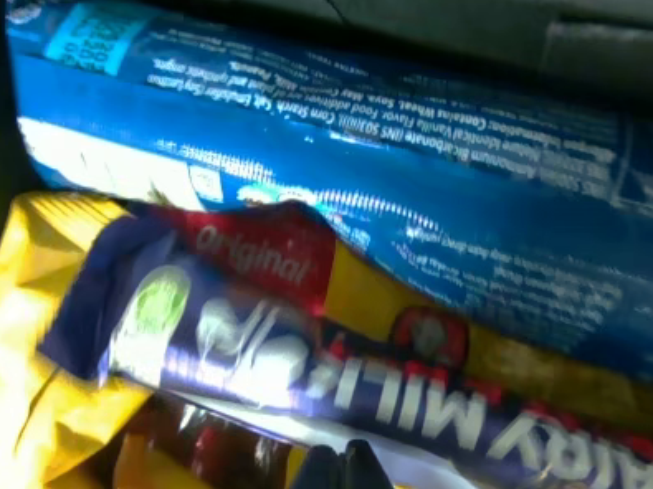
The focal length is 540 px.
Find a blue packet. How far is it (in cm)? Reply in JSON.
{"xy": [642, 245], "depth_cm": 8.7}
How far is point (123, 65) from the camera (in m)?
0.102
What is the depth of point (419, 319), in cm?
11.7
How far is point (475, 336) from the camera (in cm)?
11.3
